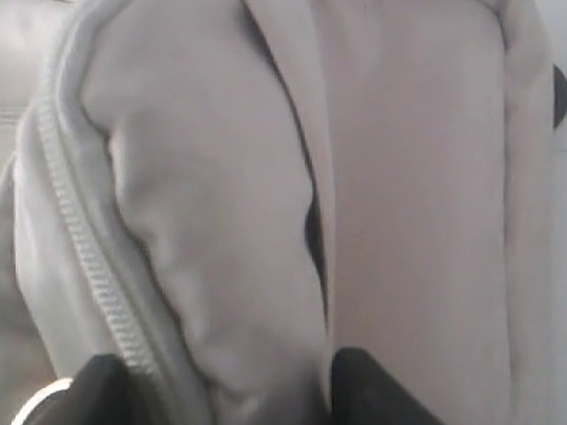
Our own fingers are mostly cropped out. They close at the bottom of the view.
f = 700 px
the zip at pixel column 96, row 237 approach-axis distance ahead of gripper: 1.1 cm
Image vertical correction to aim the jaws at the zip at pixel column 96, row 237: up
the zip at pixel column 96, row 237 side relative to gripper (left/right): left
